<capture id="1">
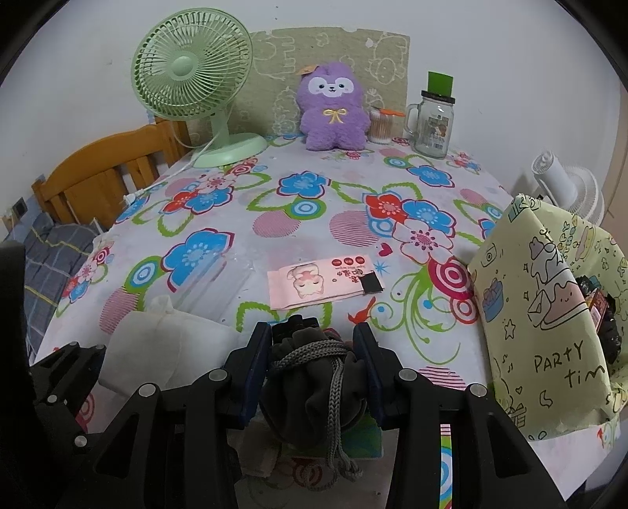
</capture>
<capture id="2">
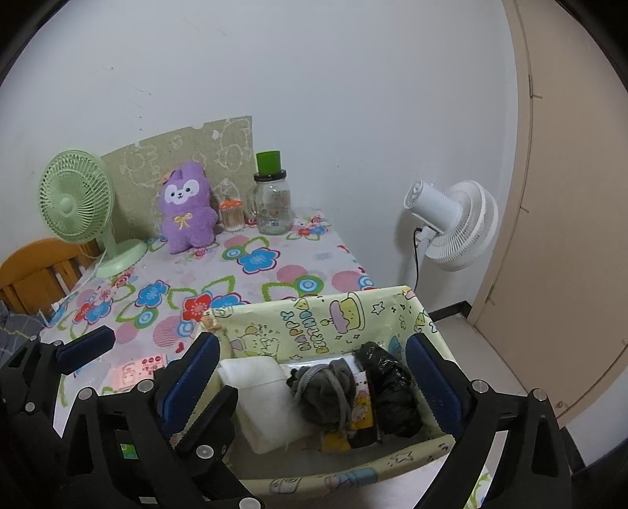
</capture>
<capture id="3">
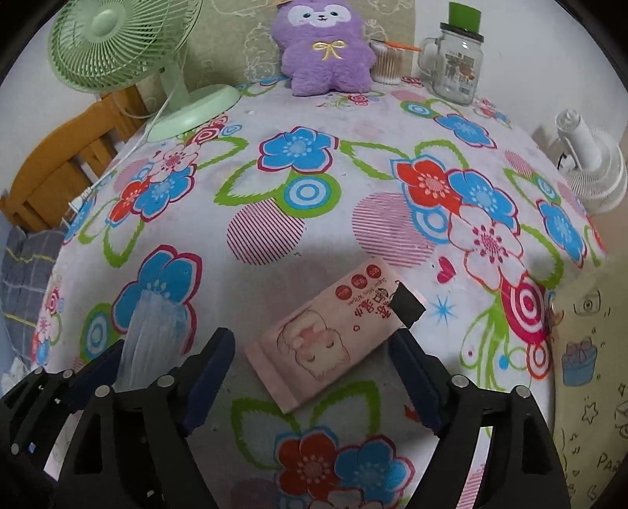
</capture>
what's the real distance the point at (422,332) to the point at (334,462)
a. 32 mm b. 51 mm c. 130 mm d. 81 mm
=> d
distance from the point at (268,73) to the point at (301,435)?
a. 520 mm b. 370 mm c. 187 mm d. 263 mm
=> a
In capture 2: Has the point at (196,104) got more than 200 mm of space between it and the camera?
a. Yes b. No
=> a
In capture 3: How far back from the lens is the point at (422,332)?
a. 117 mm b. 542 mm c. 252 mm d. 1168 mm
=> a
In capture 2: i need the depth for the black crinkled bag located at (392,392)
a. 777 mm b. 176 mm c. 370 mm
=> b
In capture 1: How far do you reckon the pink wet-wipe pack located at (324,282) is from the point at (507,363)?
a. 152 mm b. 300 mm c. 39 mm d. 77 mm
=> a
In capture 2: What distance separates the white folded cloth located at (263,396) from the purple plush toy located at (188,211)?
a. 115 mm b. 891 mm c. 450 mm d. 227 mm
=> c
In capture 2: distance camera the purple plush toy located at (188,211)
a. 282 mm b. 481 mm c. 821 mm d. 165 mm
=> b
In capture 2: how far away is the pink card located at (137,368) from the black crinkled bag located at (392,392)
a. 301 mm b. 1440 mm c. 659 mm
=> a
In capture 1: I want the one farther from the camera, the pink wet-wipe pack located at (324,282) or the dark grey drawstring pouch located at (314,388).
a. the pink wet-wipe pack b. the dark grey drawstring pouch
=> a
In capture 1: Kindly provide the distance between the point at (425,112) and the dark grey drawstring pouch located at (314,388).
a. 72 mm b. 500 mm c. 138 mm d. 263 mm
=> b
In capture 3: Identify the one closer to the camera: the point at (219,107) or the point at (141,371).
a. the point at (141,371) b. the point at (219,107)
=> a
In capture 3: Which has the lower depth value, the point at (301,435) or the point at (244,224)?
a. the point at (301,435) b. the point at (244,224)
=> a
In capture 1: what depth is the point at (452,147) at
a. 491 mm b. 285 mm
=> a
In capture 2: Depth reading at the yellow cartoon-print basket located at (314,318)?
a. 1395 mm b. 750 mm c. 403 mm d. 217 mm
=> d
